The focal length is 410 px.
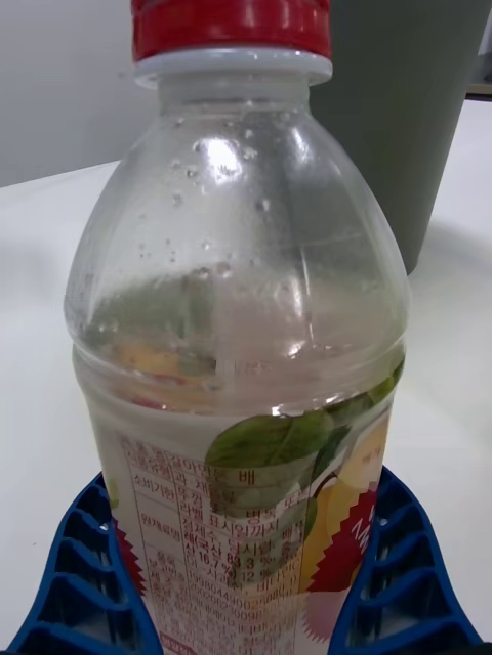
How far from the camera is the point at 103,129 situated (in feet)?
2.723

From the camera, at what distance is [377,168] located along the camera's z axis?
27.4 cm

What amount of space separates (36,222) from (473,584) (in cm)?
62.3

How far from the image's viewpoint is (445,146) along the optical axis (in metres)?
0.300

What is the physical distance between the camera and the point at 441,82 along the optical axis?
25.0cm

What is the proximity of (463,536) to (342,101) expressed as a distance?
0.247 m

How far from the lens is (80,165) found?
0.838 m

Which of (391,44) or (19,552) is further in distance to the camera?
(391,44)

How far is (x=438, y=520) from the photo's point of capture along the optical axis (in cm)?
18.9

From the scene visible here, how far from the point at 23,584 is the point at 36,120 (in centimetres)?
84.3

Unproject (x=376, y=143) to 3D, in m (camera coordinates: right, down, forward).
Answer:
(0.089, -0.123, 0.263)

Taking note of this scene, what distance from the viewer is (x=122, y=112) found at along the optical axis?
2.733ft

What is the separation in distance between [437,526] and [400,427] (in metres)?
0.059

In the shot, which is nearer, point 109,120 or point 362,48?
point 362,48

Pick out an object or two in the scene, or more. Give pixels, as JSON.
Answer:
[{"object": "bottle", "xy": [236, 339]}]

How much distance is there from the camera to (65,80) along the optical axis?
75.8 centimetres

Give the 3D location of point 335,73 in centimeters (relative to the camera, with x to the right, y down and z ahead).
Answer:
(5.5, -15.2, 23.5)

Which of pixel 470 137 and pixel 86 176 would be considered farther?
pixel 86 176
